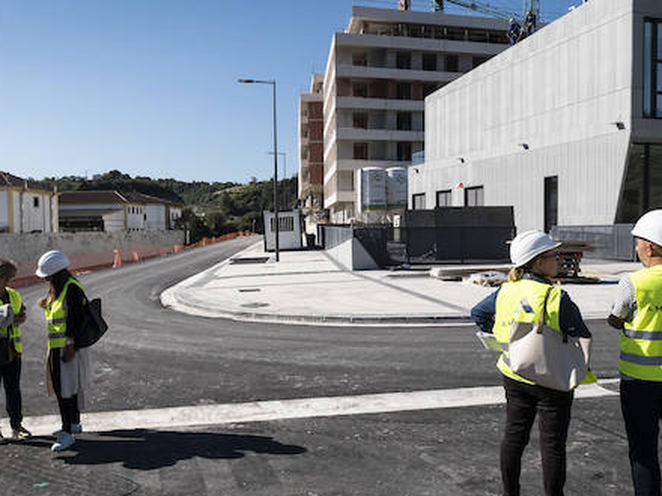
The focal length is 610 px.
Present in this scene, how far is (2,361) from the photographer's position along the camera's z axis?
17.3 feet

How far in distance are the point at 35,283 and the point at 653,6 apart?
2698cm

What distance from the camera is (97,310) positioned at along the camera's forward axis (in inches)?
209

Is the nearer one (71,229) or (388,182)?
(388,182)

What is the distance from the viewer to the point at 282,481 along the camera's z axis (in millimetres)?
4577

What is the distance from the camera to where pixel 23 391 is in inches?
283

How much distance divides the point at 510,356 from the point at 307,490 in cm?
184

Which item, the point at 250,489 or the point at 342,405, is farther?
the point at 342,405

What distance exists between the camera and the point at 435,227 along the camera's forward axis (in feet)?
81.6

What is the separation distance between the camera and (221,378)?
7.84 m

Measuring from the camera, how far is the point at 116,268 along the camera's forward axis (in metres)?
30.9

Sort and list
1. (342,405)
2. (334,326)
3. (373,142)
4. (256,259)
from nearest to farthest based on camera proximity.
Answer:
(342,405), (334,326), (256,259), (373,142)

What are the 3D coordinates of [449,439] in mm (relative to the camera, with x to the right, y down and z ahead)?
(1046, 1726, 5494)

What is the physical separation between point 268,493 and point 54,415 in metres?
3.09

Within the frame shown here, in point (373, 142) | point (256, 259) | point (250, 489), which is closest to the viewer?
point (250, 489)

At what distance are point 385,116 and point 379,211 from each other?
21.6 meters

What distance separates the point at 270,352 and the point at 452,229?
16.6m

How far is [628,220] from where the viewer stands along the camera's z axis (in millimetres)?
26330

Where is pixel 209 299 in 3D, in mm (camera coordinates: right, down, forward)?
(-3085, 1329, 15285)

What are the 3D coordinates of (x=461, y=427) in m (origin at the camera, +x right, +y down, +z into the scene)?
(1.22, 1.72, 5.83)

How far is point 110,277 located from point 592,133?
851 inches

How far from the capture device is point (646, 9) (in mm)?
25207

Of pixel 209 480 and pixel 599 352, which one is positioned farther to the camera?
pixel 599 352
